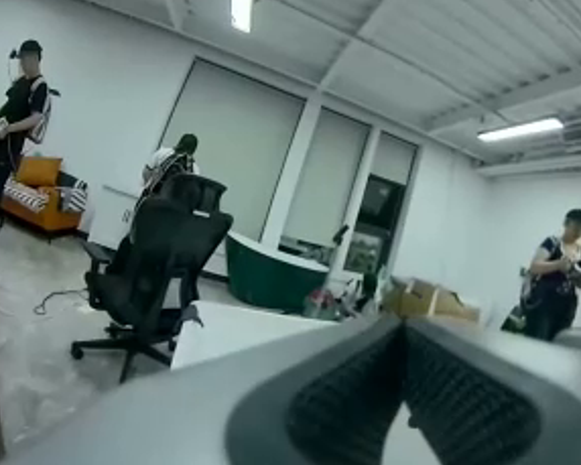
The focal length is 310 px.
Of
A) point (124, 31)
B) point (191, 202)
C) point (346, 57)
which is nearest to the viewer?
point (191, 202)

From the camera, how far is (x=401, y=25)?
2077mm

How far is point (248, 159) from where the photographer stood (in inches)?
155.06

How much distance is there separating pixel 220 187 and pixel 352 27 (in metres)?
2.05

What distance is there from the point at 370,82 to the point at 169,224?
117.92 inches

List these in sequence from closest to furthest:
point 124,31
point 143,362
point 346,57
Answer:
point 143,362 → point 346,57 → point 124,31

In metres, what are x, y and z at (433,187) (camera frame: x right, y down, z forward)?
(2.107, -0.623, 4.175)

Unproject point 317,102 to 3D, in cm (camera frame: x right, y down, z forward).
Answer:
(30.4, -172.8, 387.8)

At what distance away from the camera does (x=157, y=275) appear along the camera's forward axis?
1569 mm

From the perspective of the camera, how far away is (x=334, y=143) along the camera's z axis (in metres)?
4.05

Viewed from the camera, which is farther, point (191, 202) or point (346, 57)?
point (346, 57)

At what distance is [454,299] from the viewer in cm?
311.6

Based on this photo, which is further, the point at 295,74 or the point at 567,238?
the point at 295,74

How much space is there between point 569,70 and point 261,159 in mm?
3604

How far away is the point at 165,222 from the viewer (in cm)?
145.7

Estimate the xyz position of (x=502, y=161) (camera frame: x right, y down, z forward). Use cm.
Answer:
(321.8, -100.7, 382.8)

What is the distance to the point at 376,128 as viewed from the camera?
13.273 feet

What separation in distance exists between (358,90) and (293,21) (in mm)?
1395

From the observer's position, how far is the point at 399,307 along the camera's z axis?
11.717 feet

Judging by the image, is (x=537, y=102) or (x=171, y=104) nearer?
(x=537, y=102)

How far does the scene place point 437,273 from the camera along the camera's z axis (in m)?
4.33

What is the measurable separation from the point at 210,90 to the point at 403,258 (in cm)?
346.6

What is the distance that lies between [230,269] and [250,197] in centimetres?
101.8
